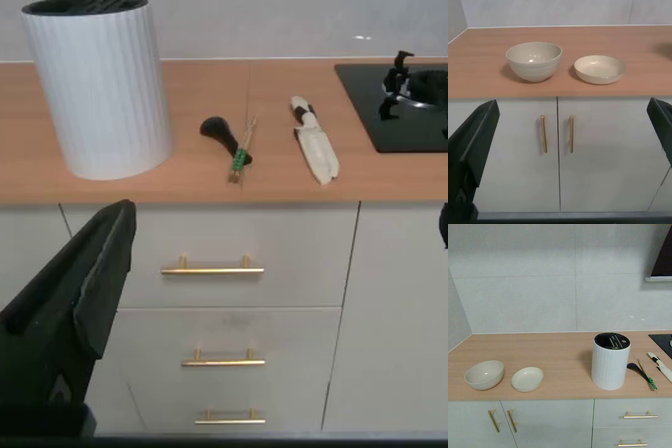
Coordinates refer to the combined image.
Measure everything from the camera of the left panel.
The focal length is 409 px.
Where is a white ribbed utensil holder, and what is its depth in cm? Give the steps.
Location: (98, 86)
Edges: (45, 95), (161, 75)
Span in the image = √((161 - 45)² + (95 - 75)²) = 118 px
Real span ≈ 13.1 cm
Distance = focal length × real span / span in the image = 409 × 13.1 / 118 = 45.4 cm
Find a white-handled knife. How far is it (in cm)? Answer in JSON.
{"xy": [315, 141], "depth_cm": 56.7}
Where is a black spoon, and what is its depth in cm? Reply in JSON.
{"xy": [222, 131], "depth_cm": 57.6}
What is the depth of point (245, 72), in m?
0.85
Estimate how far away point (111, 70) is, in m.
0.44
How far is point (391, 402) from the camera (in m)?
0.82
